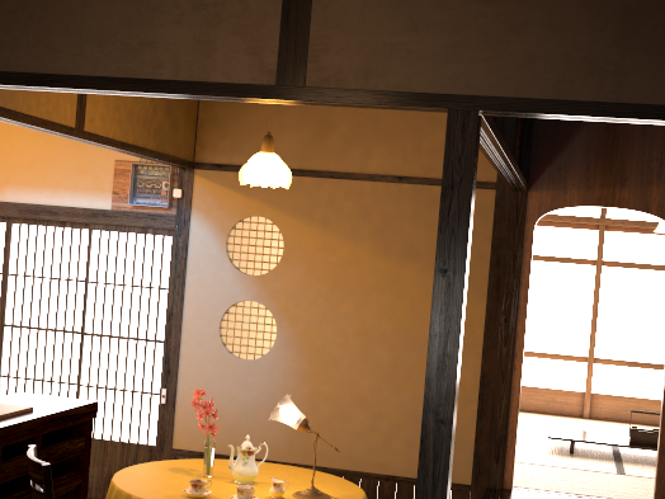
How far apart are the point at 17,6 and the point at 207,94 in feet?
2.64

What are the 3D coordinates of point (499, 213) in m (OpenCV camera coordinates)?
(1.12, -0.24, 7.57)

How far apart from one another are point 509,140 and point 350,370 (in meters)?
2.65

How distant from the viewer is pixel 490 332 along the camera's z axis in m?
7.57

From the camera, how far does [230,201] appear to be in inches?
314

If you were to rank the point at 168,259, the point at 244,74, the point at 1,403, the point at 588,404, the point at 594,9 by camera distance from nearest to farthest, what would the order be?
1. the point at 594,9
2. the point at 244,74
3. the point at 1,403
4. the point at 168,259
5. the point at 588,404

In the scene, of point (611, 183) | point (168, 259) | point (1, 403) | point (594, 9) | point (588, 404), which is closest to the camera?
point (594, 9)

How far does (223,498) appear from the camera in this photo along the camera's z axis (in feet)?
17.9

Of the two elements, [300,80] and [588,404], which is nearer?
[300,80]

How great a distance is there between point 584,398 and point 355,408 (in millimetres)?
4520

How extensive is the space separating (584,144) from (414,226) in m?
1.26

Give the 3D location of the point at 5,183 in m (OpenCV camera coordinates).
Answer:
(-2.42, -0.49, 8.35)

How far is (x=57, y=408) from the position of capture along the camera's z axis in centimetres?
607

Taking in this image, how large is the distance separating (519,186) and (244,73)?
3.46 meters

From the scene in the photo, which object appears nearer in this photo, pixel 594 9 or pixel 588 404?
pixel 594 9

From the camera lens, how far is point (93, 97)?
6330 millimetres

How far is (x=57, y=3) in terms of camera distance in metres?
4.07

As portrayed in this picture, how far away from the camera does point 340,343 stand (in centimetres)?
778

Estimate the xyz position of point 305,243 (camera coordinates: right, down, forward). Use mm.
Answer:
(-190, -44, 7853)

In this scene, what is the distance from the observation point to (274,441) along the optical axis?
25.8 feet

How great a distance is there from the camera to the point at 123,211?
8.13 meters

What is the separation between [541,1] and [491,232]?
156 inches

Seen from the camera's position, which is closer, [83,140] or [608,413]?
[83,140]
